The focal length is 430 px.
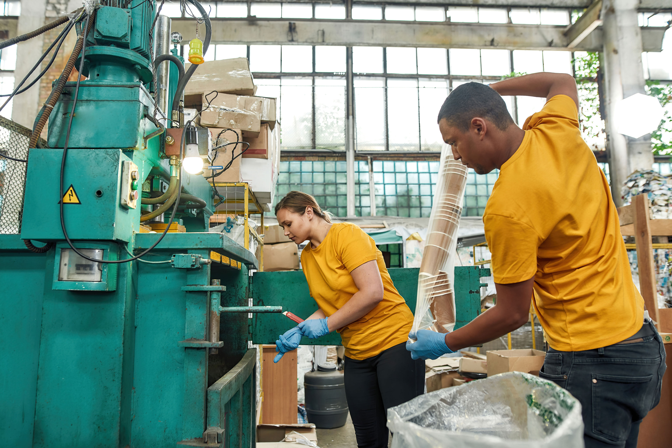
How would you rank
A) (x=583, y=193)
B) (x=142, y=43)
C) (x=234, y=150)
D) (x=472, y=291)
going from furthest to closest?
(x=234, y=150) → (x=472, y=291) → (x=142, y=43) → (x=583, y=193)

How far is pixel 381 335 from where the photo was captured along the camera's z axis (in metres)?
1.67

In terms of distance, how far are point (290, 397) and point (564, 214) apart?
369 cm

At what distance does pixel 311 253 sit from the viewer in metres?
1.83

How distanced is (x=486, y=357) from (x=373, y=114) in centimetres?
496

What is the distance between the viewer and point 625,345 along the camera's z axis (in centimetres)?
98

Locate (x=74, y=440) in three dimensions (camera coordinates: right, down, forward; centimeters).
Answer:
(-77, 64, 126)

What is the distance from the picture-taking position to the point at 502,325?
107 cm

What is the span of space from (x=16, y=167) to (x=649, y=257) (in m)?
3.71

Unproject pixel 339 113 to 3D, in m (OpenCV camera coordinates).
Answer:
(0.06, -2.07, 7.98)

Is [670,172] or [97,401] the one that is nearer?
[97,401]

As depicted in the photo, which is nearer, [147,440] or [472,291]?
[147,440]

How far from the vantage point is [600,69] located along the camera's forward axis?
7.66 meters

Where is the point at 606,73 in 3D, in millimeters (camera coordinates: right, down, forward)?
(4375, -2430, 6867)

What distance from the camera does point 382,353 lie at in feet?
5.45

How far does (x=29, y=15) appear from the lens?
606 centimetres

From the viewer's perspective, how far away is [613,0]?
621 centimetres

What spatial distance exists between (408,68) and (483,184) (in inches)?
104

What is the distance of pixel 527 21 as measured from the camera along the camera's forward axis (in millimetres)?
8250

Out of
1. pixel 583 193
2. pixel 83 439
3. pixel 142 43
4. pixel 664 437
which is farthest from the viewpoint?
pixel 664 437

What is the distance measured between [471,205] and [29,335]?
7.49m

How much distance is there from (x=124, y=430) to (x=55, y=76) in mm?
6514
